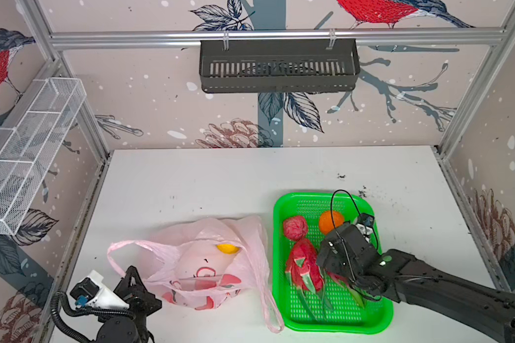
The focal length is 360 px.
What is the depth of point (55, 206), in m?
1.02
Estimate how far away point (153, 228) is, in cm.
107.0
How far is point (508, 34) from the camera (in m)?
0.94
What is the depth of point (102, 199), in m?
1.14
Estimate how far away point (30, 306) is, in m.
0.89
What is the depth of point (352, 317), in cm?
86.8
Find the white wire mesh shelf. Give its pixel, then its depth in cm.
(18, 160), 79.5 cm
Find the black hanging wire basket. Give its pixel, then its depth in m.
(245, 66), 1.103 m
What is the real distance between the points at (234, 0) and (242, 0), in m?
0.02
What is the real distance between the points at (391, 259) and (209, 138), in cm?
79.9
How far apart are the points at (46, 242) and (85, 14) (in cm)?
61.5
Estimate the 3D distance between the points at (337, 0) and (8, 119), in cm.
85.3
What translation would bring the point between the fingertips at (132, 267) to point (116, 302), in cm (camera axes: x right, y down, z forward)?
0.9, 3.6, -10.4
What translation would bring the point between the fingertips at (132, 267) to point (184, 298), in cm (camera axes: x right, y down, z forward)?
10.0, 7.4, 3.4
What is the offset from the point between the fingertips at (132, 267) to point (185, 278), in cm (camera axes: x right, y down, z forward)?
6.6, 8.2, 22.1
